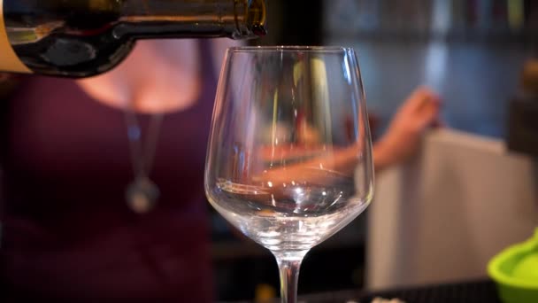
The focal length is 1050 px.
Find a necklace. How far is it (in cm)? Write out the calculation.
Pixel: (142, 162)
Edges: (134, 111), (142, 213)
Apparent size = sqrt((142 - 134)**2 + (213 - 111)**2) = 102 px
Real size ~ 16.0 cm
Distance from the camera = focal length * real size / apparent size = 1050 * 16.0 / 102 = 164.7 cm
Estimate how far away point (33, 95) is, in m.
1.592
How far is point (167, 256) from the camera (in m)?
1.683
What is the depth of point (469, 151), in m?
1.704
